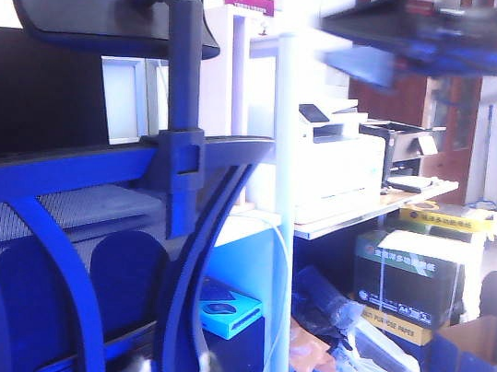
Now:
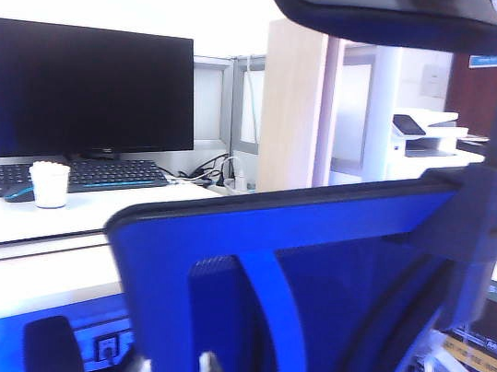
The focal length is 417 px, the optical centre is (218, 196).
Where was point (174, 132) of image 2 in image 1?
[87, 131]
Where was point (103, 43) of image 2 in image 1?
out of view
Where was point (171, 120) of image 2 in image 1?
[82, 119]
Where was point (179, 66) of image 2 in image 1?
[85, 63]
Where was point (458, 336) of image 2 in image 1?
[374, 305]
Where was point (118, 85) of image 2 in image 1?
[19, 85]
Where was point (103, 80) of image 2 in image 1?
[2, 80]
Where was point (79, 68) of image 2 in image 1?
out of view
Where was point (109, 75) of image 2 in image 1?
[8, 74]
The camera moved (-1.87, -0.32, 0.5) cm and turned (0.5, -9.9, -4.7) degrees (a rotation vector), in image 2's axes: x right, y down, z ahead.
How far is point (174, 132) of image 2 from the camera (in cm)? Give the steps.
Same point in image 1: (87, 131)
Lens distortion: small
With the camera's turn undone = (87, 131) rotated by (-0.5, 9.9, 4.7) degrees = (168, 130)
Disparity in x = 168 - 174 = -6 px, too small to triangulate
Depth: about 124.0 cm
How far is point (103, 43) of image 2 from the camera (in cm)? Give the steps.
Same point in image 1: out of view, so can't triangulate
Depth: about 109.3 cm
